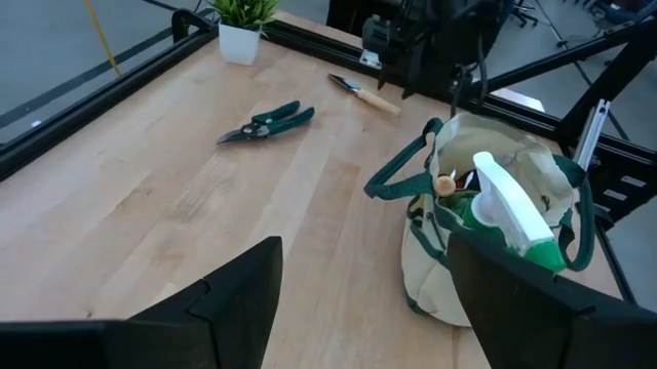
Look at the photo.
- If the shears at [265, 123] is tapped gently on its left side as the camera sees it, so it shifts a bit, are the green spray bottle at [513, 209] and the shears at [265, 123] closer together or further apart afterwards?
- Closer together
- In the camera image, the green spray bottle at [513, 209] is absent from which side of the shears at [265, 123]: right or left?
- Left
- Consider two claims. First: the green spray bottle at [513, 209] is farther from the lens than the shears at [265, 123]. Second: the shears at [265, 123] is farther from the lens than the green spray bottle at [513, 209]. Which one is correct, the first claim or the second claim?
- The second claim
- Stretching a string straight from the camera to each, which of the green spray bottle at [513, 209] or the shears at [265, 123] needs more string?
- The shears
